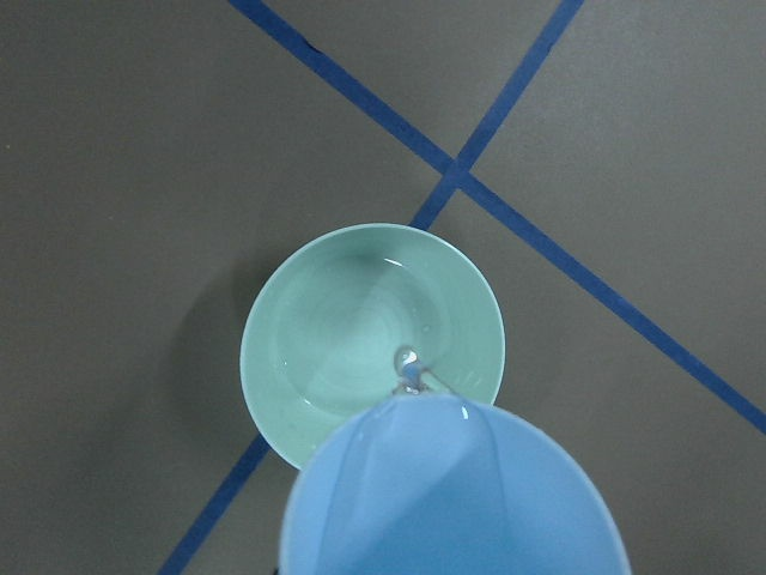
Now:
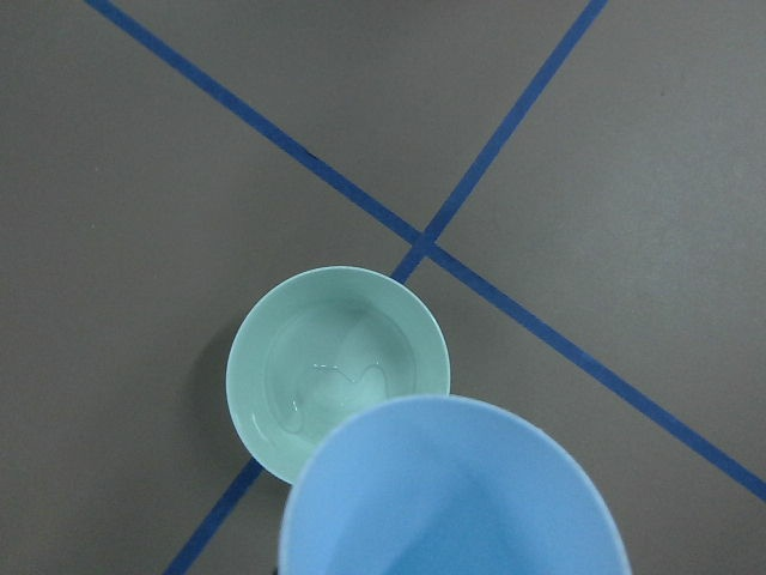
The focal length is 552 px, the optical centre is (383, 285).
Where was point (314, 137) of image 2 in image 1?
[316, 20]
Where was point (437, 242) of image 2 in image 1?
[472, 171]
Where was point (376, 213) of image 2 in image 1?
[399, 132]
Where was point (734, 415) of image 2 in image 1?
[751, 353]
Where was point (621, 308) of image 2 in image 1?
[662, 247]
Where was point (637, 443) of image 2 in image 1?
[660, 387]
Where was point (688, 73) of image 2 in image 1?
out of view
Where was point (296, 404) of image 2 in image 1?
[310, 371]
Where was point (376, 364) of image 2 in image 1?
[401, 321]
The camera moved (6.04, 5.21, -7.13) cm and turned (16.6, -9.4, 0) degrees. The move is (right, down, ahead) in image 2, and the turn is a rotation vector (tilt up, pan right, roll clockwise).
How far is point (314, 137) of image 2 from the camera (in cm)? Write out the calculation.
Same point in image 1: (316, 20)
Lens distortion: small
Corrected for the turn = (316, 20) rotated by (-16.6, 9.4, 0) degrees = (409, 198)
Shift in x = 409 - 314 = 95 px
Pixels from centre = 409 - 383 = 26 px
Depth = (focal length * move right - pixels from centre * move ahead) / shift = (552 * 6.04 - 26 * (-7.13)) / 95 = (3334.08 - (-185.38)) / 95 = 3519.46 / 95 = 37.0 cm
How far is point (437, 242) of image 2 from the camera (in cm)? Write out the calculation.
Same point in image 1: (472, 171)
Lens distortion: small
Corrected for the turn = (472, 171) rotated by (-16.6, 9.4, 0) degrees = (566, 332)
Shift in x = 566 - 437 = 129 px
Pixels from centre = 566 - 383 = 183 px
Depth = (focal length * move right - pixels from centre * move ahead) / shift = (552 * 6.04 - 183 * (-7.13)) / 129 = (3334.08 - (-1304.79)) / 129 = 4638.87 / 129 = 36.0 cm
